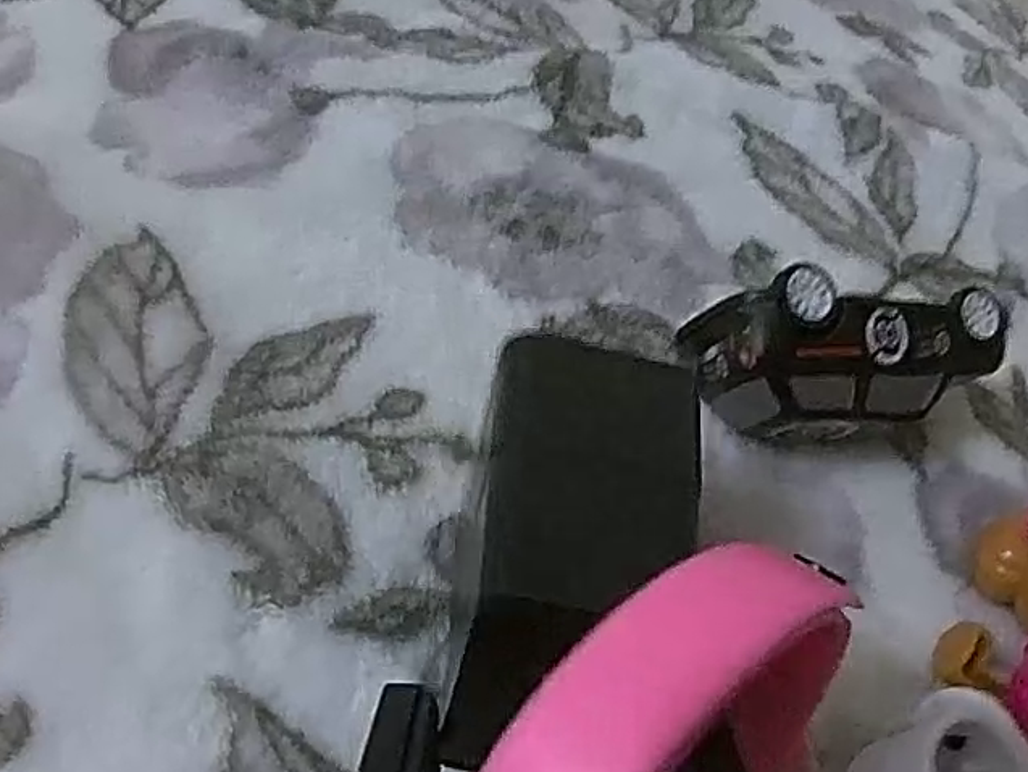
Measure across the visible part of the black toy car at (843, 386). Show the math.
True size ≈ 2.7 cm
Opposite edges: (843, 296), (843, 436)
Apparent size = 436 − 296 = 140 px
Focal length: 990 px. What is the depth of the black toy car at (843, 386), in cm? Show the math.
Distance from the camera = focal length × true size / apparent size = 990 × 2.7 / 140 = 19.1 cm
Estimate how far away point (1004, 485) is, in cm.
21.0
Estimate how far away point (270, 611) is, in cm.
14.9
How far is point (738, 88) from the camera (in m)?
0.26
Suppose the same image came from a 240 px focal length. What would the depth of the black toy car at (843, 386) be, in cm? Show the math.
Distance from the camera = focal length × true size / apparent size = 240 × 2.7 / 140 = 4.6 cm
